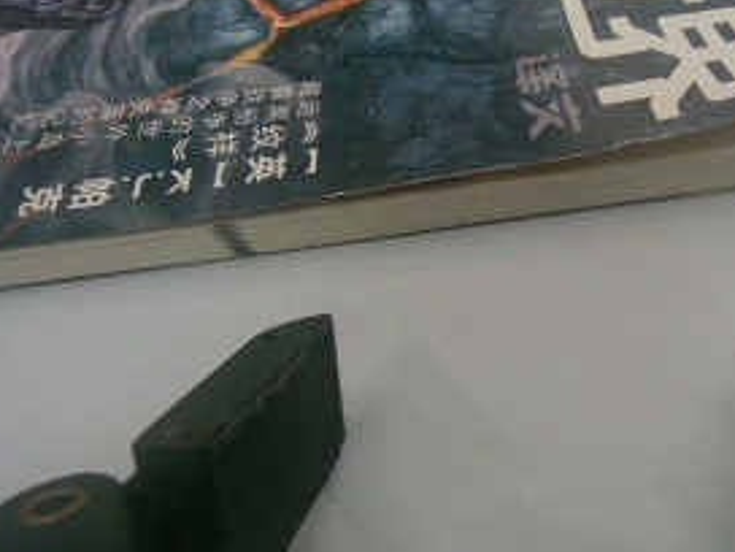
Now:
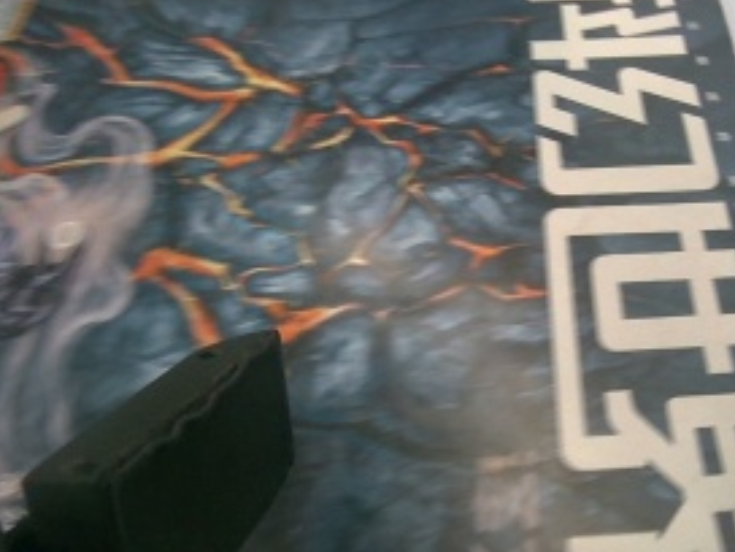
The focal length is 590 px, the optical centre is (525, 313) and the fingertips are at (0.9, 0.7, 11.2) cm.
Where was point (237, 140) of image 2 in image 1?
out of view
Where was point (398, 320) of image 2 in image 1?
out of view
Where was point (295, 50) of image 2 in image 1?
out of view
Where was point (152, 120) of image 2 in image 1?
out of view
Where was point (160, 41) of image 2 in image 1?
out of view
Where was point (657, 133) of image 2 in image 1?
out of view
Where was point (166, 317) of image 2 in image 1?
[229, 3]
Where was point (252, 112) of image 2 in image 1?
out of view
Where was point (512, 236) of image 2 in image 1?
out of view
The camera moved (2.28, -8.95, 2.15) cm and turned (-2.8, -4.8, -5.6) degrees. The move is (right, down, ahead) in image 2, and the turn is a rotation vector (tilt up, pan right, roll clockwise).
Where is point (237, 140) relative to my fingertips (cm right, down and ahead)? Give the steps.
Match in image 1: out of view, so can't triangulate
Depth by eye ≈ 14.4 cm
Right of the camera = (x − centre x) × depth ÷ focal length = (237 − 525) × 14.4 ÷ 590 = -7.0 cm
Down from the camera = (y − centre y) × depth ÷ focal length = (140 − 313) × 14.4 ÷ 590 = -4.2 cm
From the fingertips = (right, down, depth) − fingertips = (-7.0, -4.2, 14.4) − (0.9, 0.7, 11.2) = (-7.9, -4.9, 3.2) cm
Between the fingers? no
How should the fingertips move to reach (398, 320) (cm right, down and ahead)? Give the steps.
Match in image 1: out of view, so can't triangulate
Depth by eye ≈ 12.1 cm
Right of the camera = (x − centre x) × depth ÷ focal length = (398 − 525) × 12.1 ÷ 590 = -2.6 cm
Down from the camera = (y − centre y) × depth ÷ focal length = (320 − 313) × 12.1 ÷ 590 = 0.1 cm
From the fingertips = (right, down, depth) − fingertips = (-2.6, 0.1, 12.1) − (0.9, 0.7, 11.2) = (-3.5, -0.6, 0.9) cm
Between the fingers? maybe
